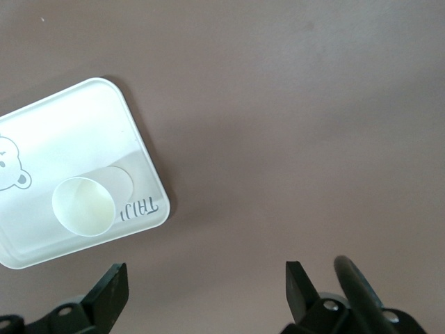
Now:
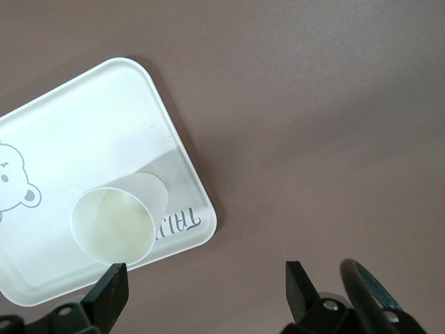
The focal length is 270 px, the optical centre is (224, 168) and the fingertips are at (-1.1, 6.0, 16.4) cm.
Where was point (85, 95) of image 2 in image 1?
[69, 104]
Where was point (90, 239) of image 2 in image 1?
[68, 216]
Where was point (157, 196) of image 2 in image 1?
[121, 186]
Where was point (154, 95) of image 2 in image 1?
[123, 108]
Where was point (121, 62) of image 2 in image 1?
[98, 81]
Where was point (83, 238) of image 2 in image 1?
[62, 215]
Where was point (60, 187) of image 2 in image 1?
[47, 174]
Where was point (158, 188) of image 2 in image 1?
[123, 180]
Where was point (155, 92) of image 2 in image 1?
[124, 106]
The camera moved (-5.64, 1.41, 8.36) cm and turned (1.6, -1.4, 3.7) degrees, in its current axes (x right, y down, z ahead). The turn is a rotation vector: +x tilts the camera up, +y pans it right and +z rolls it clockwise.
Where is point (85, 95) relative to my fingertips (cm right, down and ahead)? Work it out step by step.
Match in image 1: (69, 104)
Lens distortion: small
Without the rotation = (69, 104) rotated by (-1.6, 1.4, -3.7) degrees = (75, 122)
Parallax in y = 122 - 95 = 27 px
Pixels from centre = 122 - 168 = -46 px
Depth = (focal length * move down - pixels from centre * move ahead) / parallax = (270 * 1.41 - (-46) * 8.36) / 27 = (380.7 - (-384.56)) / 27 = 765.26 / 27 = 28.3 cm
Right of the camera = (x - centre x) * depth / focal length = (85 - 224) * 28.3 / 270 = -14.6 cm
Down from the camera = (y - centre y) * depth / focal length = (95 - 168) * 28.3 / 270 = -7.7 cm
Offset = (right, down, depth) - fingertips = (-14.6, -7.7, 28.3) - (-1.1, 6.0, 16.4) = (-13.5, -13.7, 11.9) cm
Between the fingers? no
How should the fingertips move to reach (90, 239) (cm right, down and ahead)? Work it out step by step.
Match in image 1: (68, 216)
Lens distortion: small, but the shift is too small to rely on once the turn is undone
Depth by eye ≈ 25.0 cm
Right of the camera = (x - centre x) * depth / focal length = (90 - 224) * 25.0 / 270 = -12.4 cm
Down from the camera = (y - centre y) * depth / focal length = (239 - 168) * 25.0 / 270 = 6.6 cm
Offset = (right, down, depth) - fingertips = (-12.4, 6.6, 25.0) - (-1.1, 6.0, 16.4) = (-11.3, 0.6, 8.6) cm
Between the fingers? no
